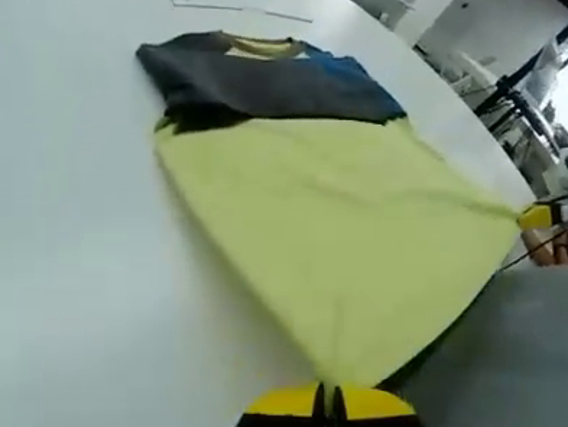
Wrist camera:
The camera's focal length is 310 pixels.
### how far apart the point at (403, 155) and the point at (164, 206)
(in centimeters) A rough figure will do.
27

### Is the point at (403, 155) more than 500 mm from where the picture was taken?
Nope.

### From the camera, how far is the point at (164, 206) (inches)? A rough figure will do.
8

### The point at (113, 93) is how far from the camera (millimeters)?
248

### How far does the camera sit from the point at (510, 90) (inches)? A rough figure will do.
29

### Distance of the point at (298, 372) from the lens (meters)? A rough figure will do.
0.17

